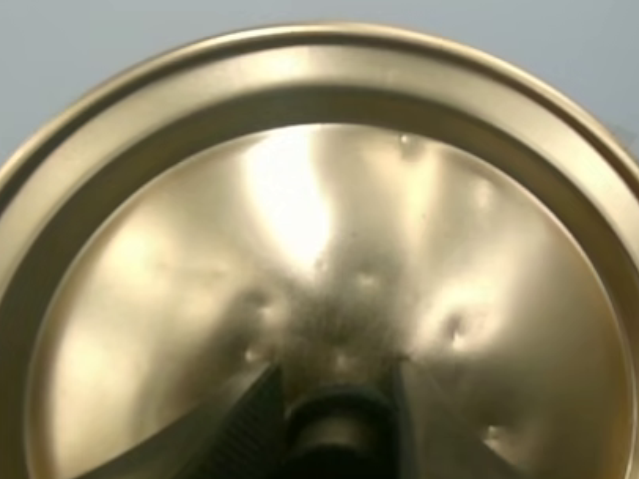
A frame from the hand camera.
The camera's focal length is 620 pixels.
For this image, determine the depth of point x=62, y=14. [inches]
11.5

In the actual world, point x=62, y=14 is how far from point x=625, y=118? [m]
0.292

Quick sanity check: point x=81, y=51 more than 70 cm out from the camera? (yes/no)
No.

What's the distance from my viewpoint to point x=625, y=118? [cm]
32.6

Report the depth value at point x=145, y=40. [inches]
11.8

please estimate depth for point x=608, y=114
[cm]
32.5

